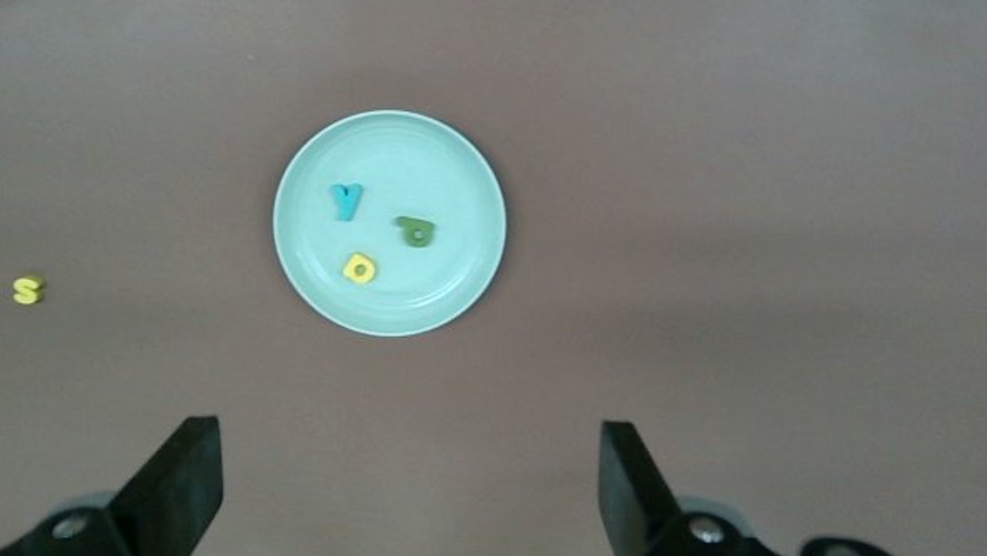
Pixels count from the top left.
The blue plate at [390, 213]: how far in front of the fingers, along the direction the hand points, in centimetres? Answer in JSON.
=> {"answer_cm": 41.1}
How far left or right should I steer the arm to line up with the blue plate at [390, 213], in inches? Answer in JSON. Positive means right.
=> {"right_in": -1.8}
